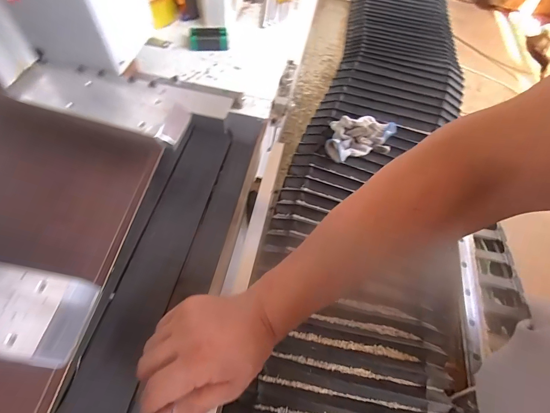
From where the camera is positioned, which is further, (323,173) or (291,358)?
(323,173)

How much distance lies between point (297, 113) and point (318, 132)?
0.928ft

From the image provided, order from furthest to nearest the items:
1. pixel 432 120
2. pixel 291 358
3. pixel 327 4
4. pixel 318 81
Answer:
pixel 327 4
pixel 318 81
pixel 432 120
pixel 291 358

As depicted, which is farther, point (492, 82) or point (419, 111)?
point (492, 82)

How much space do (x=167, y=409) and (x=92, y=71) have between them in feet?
1.706

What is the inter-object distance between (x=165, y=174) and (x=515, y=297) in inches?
36.77

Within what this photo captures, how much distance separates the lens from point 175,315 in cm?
27.5

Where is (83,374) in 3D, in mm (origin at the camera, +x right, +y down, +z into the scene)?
(-204, 179, 315)

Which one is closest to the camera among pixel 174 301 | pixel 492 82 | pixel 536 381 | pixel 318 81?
pixel 536 381

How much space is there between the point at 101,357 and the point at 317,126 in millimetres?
654

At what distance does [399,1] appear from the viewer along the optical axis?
3.614 feet

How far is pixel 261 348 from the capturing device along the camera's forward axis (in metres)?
0.271

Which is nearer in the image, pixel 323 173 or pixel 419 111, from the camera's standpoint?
pixel 323 173

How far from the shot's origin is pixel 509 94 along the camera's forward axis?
198.4 cm

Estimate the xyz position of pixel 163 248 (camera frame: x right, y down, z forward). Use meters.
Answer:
(-0.148, 0.055, 0.393)

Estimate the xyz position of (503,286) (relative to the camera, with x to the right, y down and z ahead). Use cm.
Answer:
(62.5, 21.9, 81.0)

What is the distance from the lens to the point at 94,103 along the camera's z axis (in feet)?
1.218

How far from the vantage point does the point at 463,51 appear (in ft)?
7.188

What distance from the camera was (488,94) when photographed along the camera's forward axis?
1.906 meters

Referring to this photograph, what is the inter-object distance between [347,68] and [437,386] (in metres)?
0.813

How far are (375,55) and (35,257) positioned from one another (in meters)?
0.978

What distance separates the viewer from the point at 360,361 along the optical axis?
0.502 meters

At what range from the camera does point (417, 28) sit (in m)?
1.019
